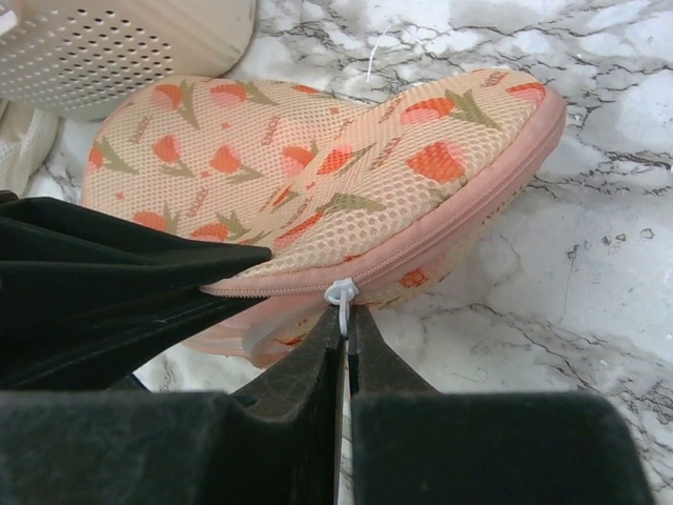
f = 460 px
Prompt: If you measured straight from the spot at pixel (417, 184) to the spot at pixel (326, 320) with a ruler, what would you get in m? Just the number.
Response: 0.054

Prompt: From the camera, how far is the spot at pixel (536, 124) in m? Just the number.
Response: 0.152

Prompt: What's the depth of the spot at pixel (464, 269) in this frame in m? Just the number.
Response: 0.261

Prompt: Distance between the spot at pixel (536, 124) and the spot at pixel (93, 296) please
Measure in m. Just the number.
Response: 0.145

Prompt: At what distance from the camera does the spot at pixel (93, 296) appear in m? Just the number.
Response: 0.116

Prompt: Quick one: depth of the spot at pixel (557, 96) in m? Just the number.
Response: 0.161

